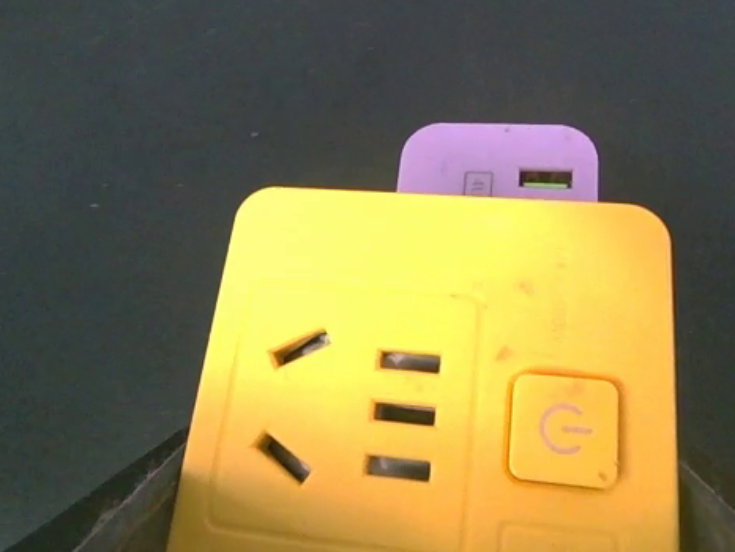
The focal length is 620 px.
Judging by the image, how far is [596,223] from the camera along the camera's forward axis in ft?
0.24

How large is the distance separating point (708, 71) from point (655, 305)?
0.505 feet

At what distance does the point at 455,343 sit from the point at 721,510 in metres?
0.03

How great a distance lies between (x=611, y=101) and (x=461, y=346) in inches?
5.74

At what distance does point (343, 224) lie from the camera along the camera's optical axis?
0.08m

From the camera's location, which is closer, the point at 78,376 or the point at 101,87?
the point at 78,376

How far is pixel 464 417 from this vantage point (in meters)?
0.07

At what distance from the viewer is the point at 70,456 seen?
0.17 m

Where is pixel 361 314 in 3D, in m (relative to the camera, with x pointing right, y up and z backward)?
(-0.001, -0.005, -0.075)

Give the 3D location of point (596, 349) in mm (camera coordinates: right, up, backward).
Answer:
(26, -8, -69)

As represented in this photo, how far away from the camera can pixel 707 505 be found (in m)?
0.07

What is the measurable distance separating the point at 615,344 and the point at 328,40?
6.59 inches

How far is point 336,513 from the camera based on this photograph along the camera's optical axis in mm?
69

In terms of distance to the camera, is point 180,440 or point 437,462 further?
point 180,440

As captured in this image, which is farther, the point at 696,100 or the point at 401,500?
the point at 696,100

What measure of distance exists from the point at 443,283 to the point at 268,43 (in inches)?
6.34

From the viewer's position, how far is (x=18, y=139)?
206mm

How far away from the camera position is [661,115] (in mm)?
182

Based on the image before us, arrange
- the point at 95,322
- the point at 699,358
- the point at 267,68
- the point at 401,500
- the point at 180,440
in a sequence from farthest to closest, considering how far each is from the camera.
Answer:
the point at 267,68
the point at 95,322
the point at 699,358
the point at 180,440
the point at 401,500

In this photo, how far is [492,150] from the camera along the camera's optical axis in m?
0.14

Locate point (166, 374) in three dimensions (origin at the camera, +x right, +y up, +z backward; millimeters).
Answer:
(-55, -27, -175)

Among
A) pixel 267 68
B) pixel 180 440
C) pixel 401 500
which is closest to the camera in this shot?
pixel 401 500
